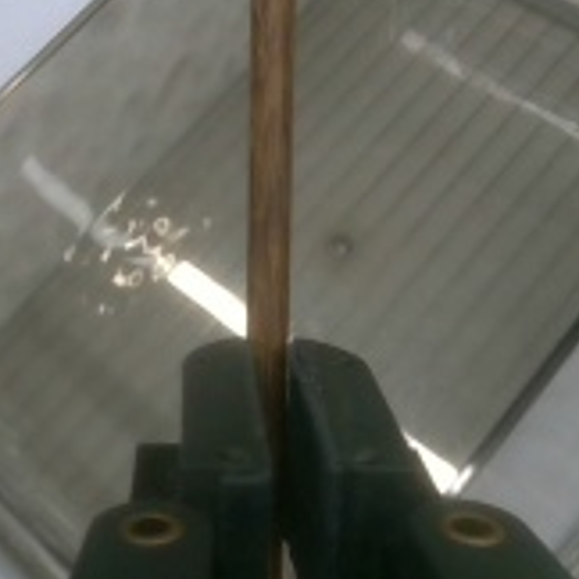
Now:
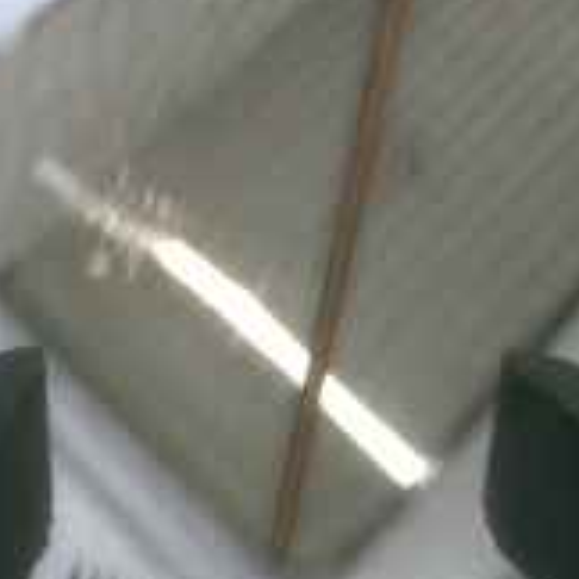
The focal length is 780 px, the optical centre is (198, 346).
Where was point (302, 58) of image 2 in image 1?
[234, 139]
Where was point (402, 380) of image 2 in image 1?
hidden
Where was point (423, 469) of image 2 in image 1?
hidden
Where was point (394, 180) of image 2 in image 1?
[331, 265]
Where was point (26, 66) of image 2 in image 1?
out of view
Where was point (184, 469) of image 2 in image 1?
out of view
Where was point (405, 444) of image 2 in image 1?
hidden
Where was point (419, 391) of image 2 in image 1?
hidden
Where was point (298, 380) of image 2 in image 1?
hidden
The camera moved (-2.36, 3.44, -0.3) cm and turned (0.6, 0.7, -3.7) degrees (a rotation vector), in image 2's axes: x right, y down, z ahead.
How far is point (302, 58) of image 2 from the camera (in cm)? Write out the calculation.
Match in image 1: (234, 139)
Lens distortion: small
Without the rotation = (234, 139) rotated by (-0.6, -0.7, 3.7) degrees = (237, 150)
Parallax in y = 150 - 58 = 92 px
Pixels from centre = 150 - 346 = -196 px
Depth = (focal length * move down - pixels from centre * move ahead) / parallax = (780 * 3.44 - (-196) * (-0.3)) / 92 = (2683.2 - 58.8) / 92 = 2624.4 / 92 = 28.5 cm
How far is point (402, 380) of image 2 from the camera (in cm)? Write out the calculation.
Match in image 1: hidden, so can't triangulate
Depth by eye ~ 23.5 cm
